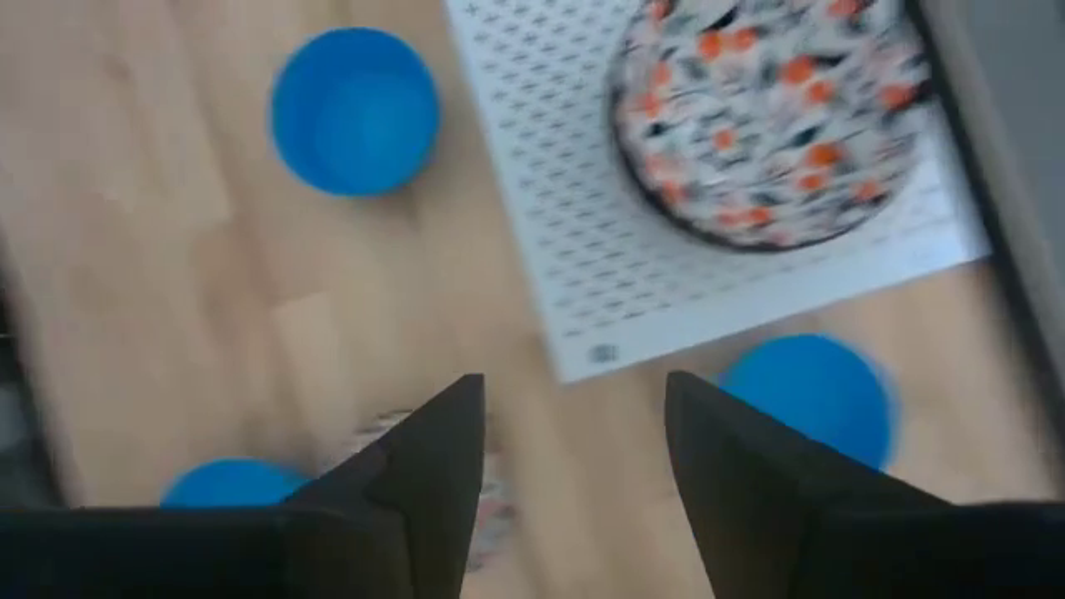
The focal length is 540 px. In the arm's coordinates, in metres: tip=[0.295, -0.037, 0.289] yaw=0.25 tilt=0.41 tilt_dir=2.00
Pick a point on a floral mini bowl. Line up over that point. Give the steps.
Floral mini bowl: at (771, 89)
Where the gripper would land: (573, 355)
Error right in the picture ≈ 0.087 m
Error up in the picture ≈ 0.120 m
Picture right, in the arm's axes = (cos(yaw), sin(yaw)) = (cos(0.25), sin(0.25)) = (0.969, 0.247)
Picture up, in the arm's axes = (-sin(yaw), cos(yaw)) = (-0.247, 0.969)
Move = error right · picture right + error up · picture up = 0.087 · (0.969, 0.247) + 0.120 · (-0.247, 0.969) = (0.055, 0.138) m
Goal = tip + move = (0.295, -0.037) + (0.055, 0.138) = (0.350, 0.101) m
Length of the move = √(0.055² + 0.138²) = 0.149 m
Lined up before the move (within 0.02 m)? 0.149 ≥ 0.02, so no
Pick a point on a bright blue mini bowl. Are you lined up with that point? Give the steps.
Bright blue mini bowl: at (235, 481)
Where the gripper would land: (573, 355)
Error right in the picture ≈ -0.250 m
Error up in the picture ≈ -0.101 m
Picture right, in the arm's axes = (cos(yaw), sin(yaw)) = (cos(0.25), sin(0.25)) = (0.969, 0.247)
Picture up, in the arm's axes = (-sin(yaw), cos(yaw)) = (-0.247, 0.969)
Move = error right · picture right + error up · picture up = -0.250 · (0.969, 0.247) + (-0.101) · (-0.247, 0.969) = (-0.217, -0.160) m
Goal = tip + move = (0.295, -0.037) + (-0.217, -0.160) = (0.078, -0.197) m
Length of the move = √((-0.217)² + (-0.160)²) = 0.270 m
Lined up (within 0.02 m)? 0.270 ≥ 0.02, so no
